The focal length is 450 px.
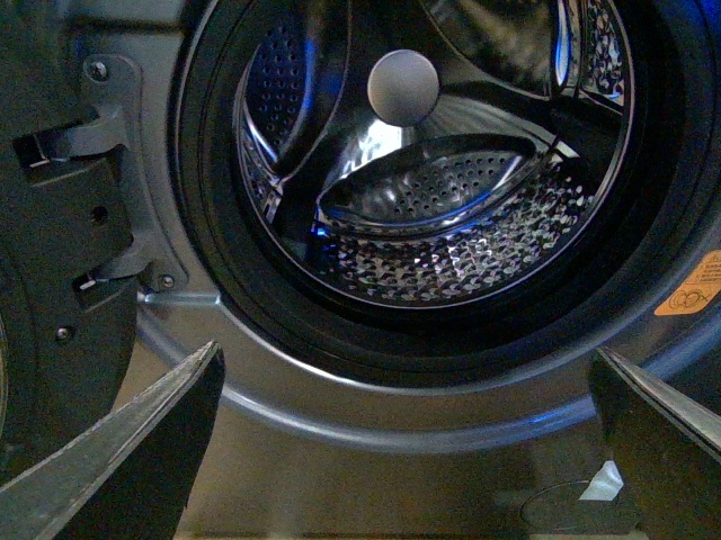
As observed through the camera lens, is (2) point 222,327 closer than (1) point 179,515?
No

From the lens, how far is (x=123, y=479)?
0.07 meters

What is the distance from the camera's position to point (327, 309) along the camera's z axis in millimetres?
443

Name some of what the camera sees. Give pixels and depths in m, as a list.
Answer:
- door hinge [103,191]: 0.260 m

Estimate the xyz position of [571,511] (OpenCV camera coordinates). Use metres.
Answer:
(0.255, 0.283, 0.537)

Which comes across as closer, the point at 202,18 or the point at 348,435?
the point at 202,18

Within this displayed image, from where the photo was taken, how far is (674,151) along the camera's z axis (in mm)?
306

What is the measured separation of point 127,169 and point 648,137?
14.21 inches

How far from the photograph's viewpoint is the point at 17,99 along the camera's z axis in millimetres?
214

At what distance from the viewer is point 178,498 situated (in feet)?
0.27

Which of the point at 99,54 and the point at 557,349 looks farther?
the point at 557,349

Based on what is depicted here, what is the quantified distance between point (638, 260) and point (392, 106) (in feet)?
1.44

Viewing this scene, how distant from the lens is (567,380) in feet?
1.36

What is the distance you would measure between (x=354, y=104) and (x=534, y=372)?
473 millimetres

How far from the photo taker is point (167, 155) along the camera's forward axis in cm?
28.0

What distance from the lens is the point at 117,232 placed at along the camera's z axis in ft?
0.91

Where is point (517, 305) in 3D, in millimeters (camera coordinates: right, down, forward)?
(158, 29, 451)

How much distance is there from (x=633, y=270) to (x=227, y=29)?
337 millimetres
